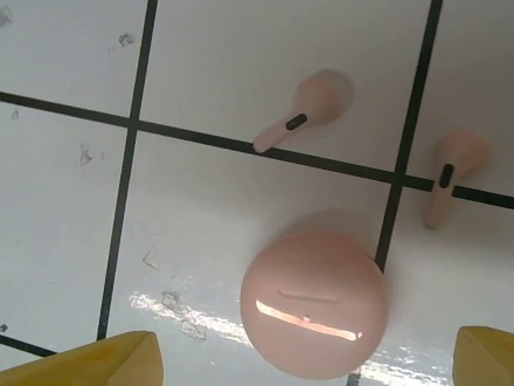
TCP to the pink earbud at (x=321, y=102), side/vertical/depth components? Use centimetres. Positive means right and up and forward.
[0.6, 2.8, 7.9]
